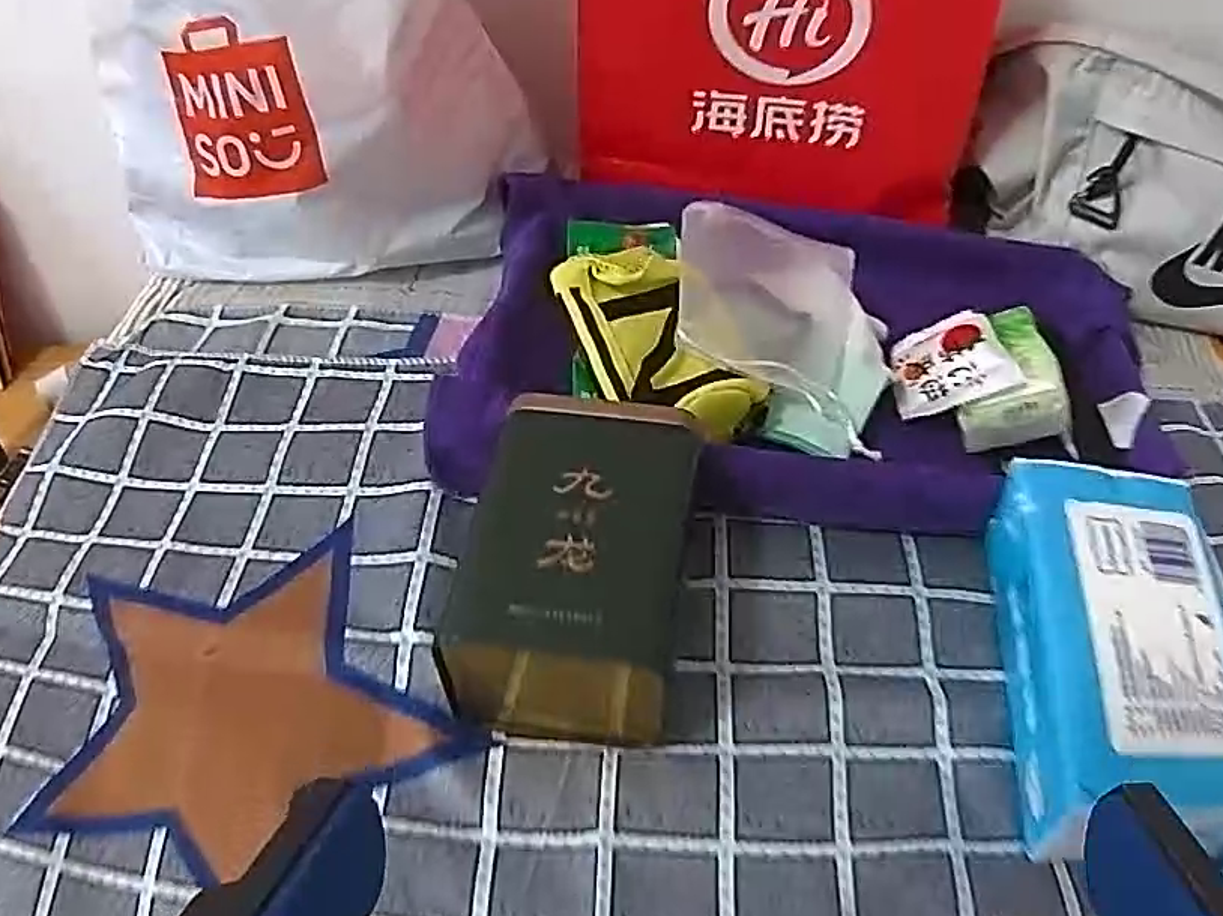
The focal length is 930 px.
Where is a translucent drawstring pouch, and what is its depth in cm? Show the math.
Location: (774, 299)
Endpoints: (679, 296), (890, 375)
Size in the image = sqrt((890 - 679)**2 + (375 - 296)**2) = 225 px
Physical size ~ 10.8 cm
Distance from the camera = focal length * physical size / size in the image = 930 * 10.8 / 225 = 44.6 cm
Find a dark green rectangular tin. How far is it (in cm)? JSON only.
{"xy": [579, 569], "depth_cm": 31.1}
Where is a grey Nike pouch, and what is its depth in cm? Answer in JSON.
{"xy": [1202, 201], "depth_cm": 49.0}
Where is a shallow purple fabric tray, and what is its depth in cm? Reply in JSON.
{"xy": [857, 487], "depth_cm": 39.7}
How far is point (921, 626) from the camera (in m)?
0.386
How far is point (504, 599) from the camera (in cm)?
30.1
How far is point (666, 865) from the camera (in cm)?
30.9
